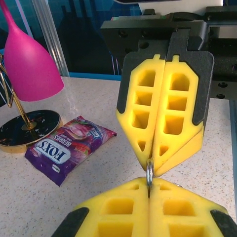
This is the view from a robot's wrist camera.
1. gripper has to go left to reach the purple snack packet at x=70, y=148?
Yep
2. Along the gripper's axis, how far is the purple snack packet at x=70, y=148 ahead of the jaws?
Approximately 254 millimeters
